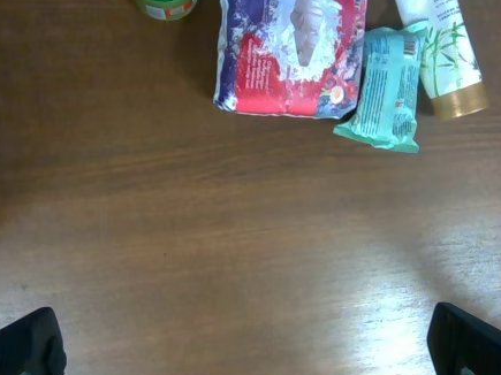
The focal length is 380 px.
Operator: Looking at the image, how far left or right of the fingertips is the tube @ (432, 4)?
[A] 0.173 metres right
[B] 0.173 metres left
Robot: A
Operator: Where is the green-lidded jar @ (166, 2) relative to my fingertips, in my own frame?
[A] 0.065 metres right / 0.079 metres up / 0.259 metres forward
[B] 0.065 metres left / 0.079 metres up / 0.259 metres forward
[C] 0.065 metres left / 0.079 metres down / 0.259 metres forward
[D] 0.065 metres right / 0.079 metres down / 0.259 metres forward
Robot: B
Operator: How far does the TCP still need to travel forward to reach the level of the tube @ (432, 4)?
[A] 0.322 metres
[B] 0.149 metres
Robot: A
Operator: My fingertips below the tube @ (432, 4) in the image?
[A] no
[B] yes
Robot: B
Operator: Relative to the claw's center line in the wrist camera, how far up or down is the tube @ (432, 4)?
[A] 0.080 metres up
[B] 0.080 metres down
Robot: A
